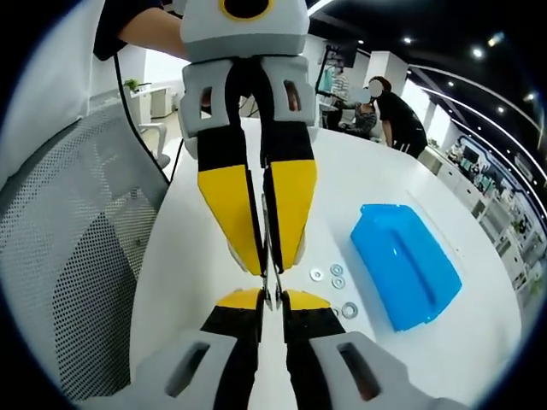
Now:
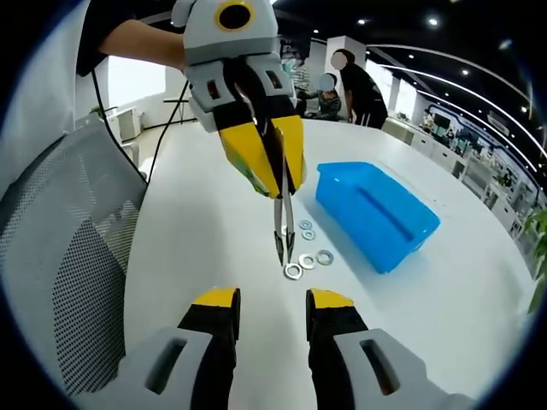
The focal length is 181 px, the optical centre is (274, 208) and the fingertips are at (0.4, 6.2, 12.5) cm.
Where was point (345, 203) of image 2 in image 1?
[378, 250]
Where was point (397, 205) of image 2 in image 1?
[427, 259]
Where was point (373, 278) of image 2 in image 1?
[391, 336]
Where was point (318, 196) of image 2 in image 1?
[353, 237]
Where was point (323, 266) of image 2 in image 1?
[346, 320]
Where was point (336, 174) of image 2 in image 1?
[375, 215]
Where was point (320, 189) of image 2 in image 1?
[357, 229]
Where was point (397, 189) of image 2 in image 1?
[429, 241]
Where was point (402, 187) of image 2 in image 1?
[434, 240]
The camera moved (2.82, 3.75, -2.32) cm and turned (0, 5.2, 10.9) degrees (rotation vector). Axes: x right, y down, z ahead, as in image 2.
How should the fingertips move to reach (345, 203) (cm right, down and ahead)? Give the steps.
Match in image 1: (378, 250)
Lens distortion: too large to triangulate
Estimated depth ≈ 20.6 cm
Right of the camera ≈ 8.6 cm
Down from the camera ≈ -0.6 cm
From the fingertips = (right, down, depth) − fingertips = (8.6, -0.6, 20.6) − (0.4, 6.2, 12.5) = (8.2, -6.8, 8.1) cm
Between the fingers? no
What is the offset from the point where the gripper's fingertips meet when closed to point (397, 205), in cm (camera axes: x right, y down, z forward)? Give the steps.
Match in image 1: (427, 259)
Lens distortion: too large to triangulate
Estimated depth ≈ 23.5 cm
Right of the camera ≈ 19.3 cm
Down from the camera ≈ -0.5 cm
From the fingertips = (right, down, depth) − fingertips = (19.3, -0.5, 23.5) − (0.4, 6.2, 12.5) = (18.9, -6.7, 11.0) cm
Between the fingers? no
